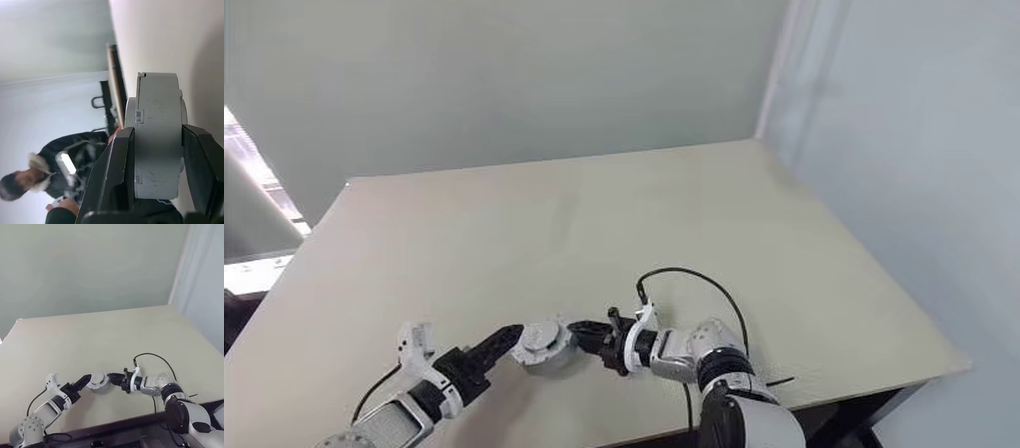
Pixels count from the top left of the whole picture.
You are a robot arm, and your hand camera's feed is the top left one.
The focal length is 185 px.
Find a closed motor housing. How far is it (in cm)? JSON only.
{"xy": [157, 136], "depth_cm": 9.3}
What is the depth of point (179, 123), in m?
0.09
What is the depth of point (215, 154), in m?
0.07
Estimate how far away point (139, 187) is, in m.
0.11
